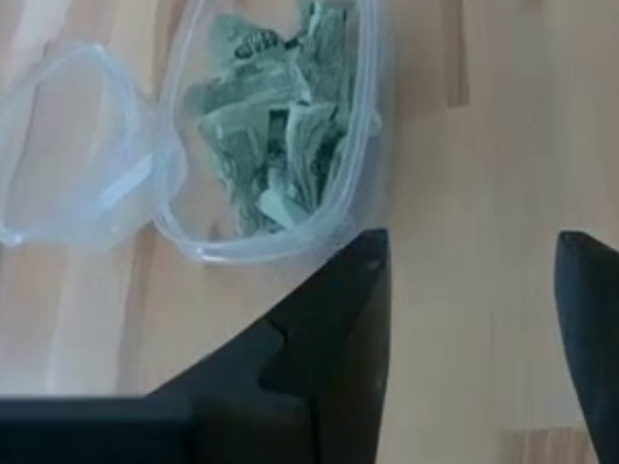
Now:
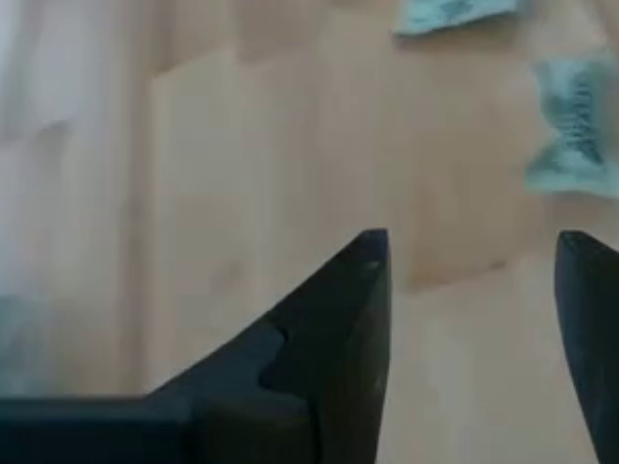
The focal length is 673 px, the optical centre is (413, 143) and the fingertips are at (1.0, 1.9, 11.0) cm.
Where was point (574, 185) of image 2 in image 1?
out of view
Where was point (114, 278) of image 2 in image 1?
[437, 5]
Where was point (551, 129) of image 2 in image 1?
out of view
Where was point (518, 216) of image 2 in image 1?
out of view
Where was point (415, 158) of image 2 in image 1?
out of view
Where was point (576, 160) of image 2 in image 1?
out of view
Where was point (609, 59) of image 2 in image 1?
out of view
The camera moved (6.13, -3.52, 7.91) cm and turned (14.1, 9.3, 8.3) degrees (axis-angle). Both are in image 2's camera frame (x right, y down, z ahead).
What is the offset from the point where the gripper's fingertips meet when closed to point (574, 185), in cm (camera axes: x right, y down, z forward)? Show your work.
Match in image 1: out of view, so can't triangulate
Depth ≈ 18.8 cm
Right of the camera = (x - centre x) * depth / focal length = (574 - 413) * 18.8 / 673 = 4.5 cm
Down from the camera = (y - centre y) * depth / focal length = (185 - 143) * 18.8 / 673 = 1.2 cm
Offset = (right, down, depth) - fingertips = (4.5, 1.2, 18.8) - (1.0, 1.9, 11.0) = (3.5, -0.7, 7.8) cm
Would the fingertips close on that exact spot? no
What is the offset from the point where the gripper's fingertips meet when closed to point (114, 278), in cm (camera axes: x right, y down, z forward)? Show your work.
Match in image 1: (437, 5)
Lens distortion: small
Corrected for the turn = (437, 5) rotated by (-14.1, -9.3, -8.3) degrees = (320, 178)
Shift in x = 320 - 114 = 206 px
Pixels from centre = 320 - 413 = -93 px
Depth = (focal length * move right - pixels from centre * move ahead) / shift = (673 * 6.13 - (-93) * 7.91) / 206 = (4125.49 - (-735.63)) / 206 = 4861.12 / 206 = 23.6 cm
Right of the camera = (x - centre x) * depth / focal length = (114 - 413) * 23.6 / 673 = -10.5 cm
Down from the camera = (y - centre y) * depth / focal length = (278 - 143) * 23.6 / 673 = 4.7 cm
Offset = (right, down, depth) - fingertips = (-10.5, 4.7, 23.6) - (1.0, 1.9, 11.0) = (-11.5, 2.8, 12.6) cm
Would the fingertips close on that exact spot? no
